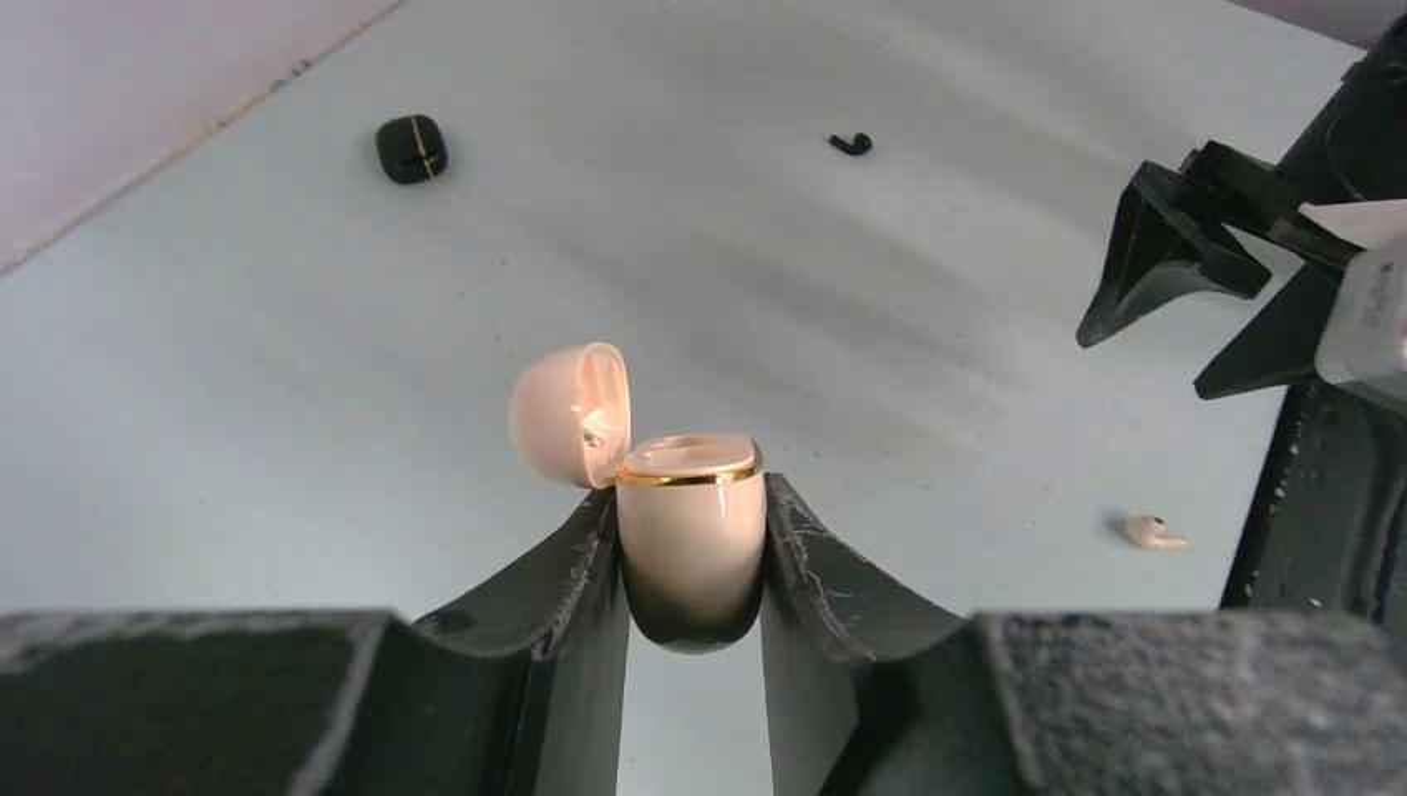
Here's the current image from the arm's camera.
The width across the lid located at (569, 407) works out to 19 millimeters.
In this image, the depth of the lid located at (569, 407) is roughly 106 millimeters.
